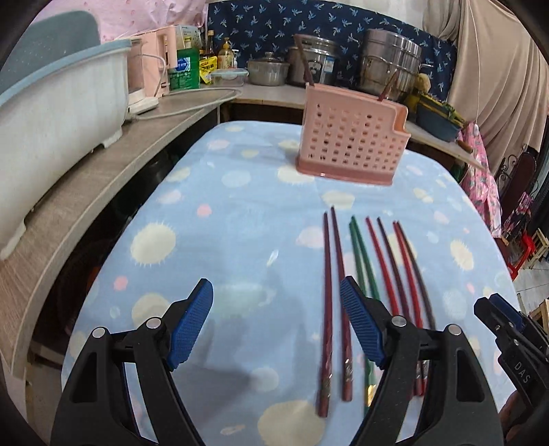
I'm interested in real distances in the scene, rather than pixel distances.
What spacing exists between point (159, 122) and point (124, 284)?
32.5 cm

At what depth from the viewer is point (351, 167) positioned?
0.333 m

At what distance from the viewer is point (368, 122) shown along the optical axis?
27.5 cm

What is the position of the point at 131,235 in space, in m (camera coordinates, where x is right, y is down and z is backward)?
(-0.188, 0.017, -0.230)

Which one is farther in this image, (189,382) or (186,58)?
(186,58)

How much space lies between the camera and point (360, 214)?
0.286m

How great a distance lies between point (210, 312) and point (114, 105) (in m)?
0.348

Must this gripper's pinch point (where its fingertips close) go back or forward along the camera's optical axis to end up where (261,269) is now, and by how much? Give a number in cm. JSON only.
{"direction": "forward", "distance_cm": 8.7}

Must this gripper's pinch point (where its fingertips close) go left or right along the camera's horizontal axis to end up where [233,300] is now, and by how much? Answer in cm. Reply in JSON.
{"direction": "left", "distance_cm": 4.0}

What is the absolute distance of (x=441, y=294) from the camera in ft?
0.648

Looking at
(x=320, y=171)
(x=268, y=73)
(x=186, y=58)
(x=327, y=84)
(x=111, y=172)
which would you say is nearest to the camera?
(x=111, y=172)

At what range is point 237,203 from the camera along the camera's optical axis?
0.285 meters

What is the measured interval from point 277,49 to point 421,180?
1053 millimetres

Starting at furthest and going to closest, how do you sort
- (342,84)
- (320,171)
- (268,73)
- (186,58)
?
1. (342,84)
2. (268,73)
3. (186,58)
4. (320,171)

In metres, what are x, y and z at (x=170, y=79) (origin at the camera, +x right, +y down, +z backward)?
(-0.371, -0.504, -0.552)

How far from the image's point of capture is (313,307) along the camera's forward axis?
0.627 feet

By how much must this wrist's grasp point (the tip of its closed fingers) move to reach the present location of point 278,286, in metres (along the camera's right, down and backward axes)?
(0.003, 0.030, -0.075)

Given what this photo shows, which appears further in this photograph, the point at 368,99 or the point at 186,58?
the point at 186,58

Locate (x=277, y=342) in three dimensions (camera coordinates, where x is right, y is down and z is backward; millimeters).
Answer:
(2, 106, -165)

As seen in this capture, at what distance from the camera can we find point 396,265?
8.96 inches

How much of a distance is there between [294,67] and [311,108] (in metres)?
0.700

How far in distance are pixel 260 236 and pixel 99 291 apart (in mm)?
209

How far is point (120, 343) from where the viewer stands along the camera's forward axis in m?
0.057

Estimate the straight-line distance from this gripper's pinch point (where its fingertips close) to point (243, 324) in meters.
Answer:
0.079

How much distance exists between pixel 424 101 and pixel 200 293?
0.992 meters

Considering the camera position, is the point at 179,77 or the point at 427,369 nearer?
the point at 427,369

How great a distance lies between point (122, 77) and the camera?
0.720ft
